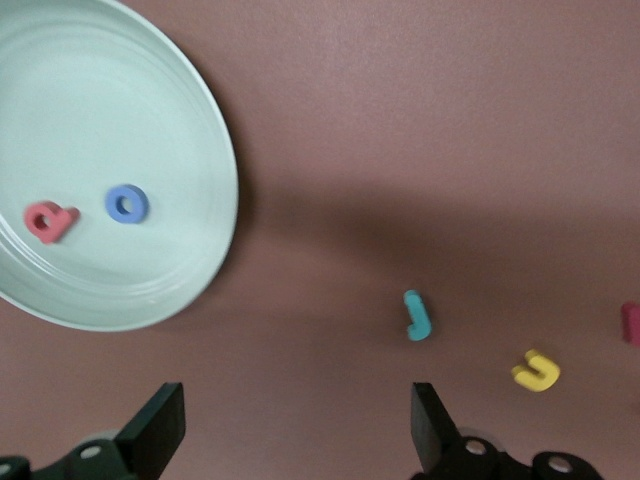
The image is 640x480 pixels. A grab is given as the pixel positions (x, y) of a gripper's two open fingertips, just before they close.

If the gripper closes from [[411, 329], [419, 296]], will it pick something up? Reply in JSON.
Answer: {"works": false, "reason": "too_narrow"}

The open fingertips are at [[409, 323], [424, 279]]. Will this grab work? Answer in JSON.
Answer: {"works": false, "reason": "finger_hits_object"}

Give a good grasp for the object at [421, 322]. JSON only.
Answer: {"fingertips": [[389, 315], [444, 310]]}

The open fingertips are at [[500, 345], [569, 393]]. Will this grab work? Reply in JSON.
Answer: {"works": true}

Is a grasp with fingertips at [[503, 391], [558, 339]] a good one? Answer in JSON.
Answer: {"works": true}

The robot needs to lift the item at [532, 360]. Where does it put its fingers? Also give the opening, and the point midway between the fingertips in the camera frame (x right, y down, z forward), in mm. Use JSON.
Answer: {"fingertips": [[509, 353], [560, 386]], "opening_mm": 45, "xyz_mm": [144, 85, 260]}

